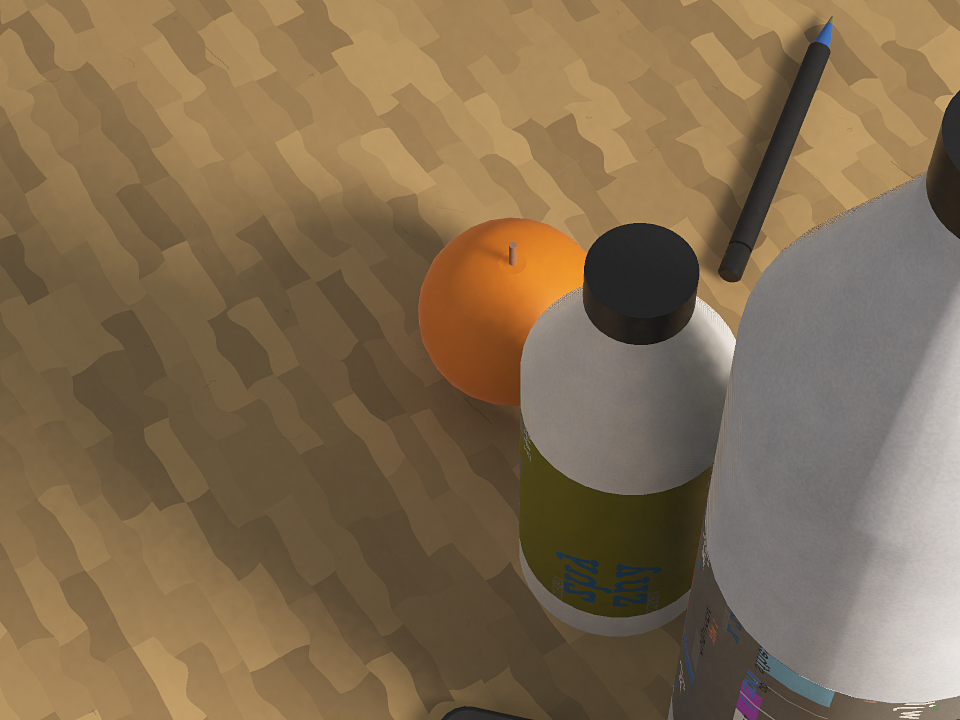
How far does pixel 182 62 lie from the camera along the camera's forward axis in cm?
76.7

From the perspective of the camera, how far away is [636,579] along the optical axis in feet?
1.98

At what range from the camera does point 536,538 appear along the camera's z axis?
61.1cm

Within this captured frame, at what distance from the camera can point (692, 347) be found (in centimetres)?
53.2

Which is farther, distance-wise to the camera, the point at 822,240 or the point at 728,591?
the point at 728,591

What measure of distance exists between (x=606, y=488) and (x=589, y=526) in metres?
0.03

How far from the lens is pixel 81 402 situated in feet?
2.26

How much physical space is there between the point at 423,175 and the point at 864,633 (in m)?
0.34

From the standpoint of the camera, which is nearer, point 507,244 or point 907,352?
point 907,352

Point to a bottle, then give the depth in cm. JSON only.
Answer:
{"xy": [621, 435], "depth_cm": 53.8}

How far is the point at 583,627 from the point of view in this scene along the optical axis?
0.64 metres

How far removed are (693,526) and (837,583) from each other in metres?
0.17

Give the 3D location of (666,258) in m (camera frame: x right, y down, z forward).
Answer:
(0.049, -0.026, 0.518)

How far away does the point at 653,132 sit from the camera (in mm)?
746

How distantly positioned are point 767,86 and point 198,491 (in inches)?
10.54

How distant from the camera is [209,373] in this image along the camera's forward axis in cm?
69.3

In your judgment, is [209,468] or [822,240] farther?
[209,468]

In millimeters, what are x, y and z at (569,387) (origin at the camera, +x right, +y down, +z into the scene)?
(24, 7, 539)
